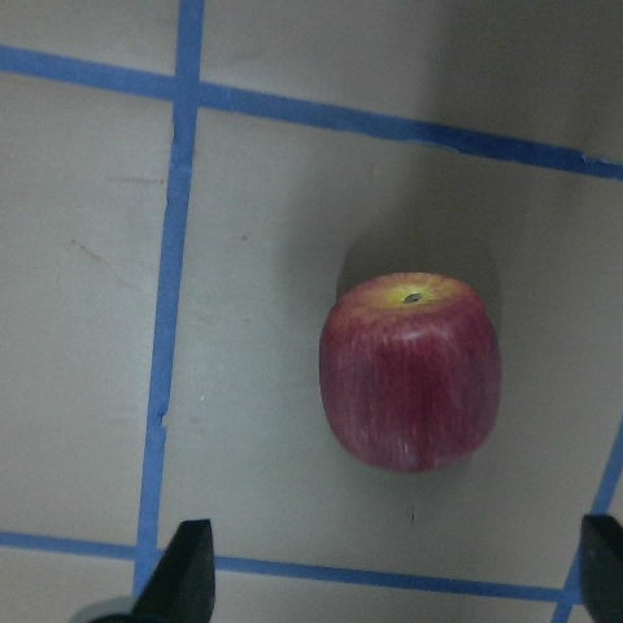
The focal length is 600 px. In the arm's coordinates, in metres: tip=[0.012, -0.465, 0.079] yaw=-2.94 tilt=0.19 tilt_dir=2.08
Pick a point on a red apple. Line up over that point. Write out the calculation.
Red apple: pixel (410, 362)
Spot straight below the gripper: (369, 413)
Error right in the image ≈ 0.016 m
Error up in the image ≈ 0.021 m
Image right, in the arm's axes = (cos(yaw), sin(yaw)) = (cos(-2.94), sin(-2.94)) = (-0.980, -0.200)
Image up, in the arm's axes = (-sin(yaw), cos(yaw)) = (0.200, -0.980)
Move = error right × image right + error up × image up = 0.016 × (-0.980, -0.200) + 0.021 × (0.200, -0.980) = (-0.011, -0.024) m
Goal = tip + move = (0.012, -0.465) + (-0.011, -0.024) = (0.001, -0.489) m
Length of the move = √((-0.011)² + (-0.024)²) = 0.026 m
Lined up already (within 0.02 m)? 0.026 ≥ 0.02, so no
